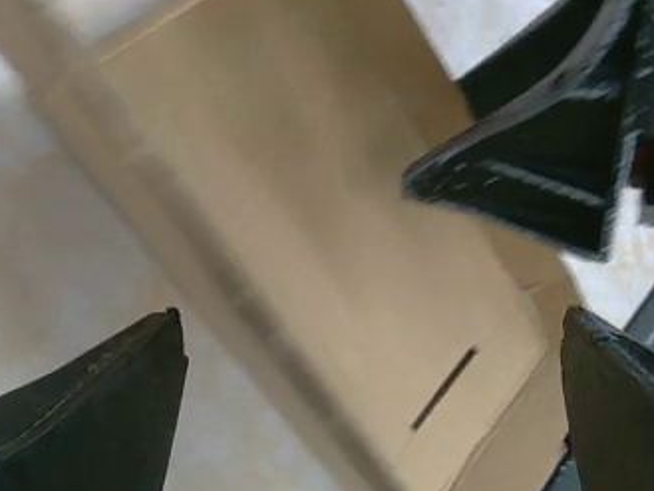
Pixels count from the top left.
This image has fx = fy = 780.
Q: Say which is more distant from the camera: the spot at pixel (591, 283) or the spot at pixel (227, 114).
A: the spot at pixel (591, 283)
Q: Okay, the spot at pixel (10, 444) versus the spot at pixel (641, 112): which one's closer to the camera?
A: the spot at pixel (10, 444)
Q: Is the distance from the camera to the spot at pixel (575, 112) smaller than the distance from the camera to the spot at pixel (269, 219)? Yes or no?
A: yes
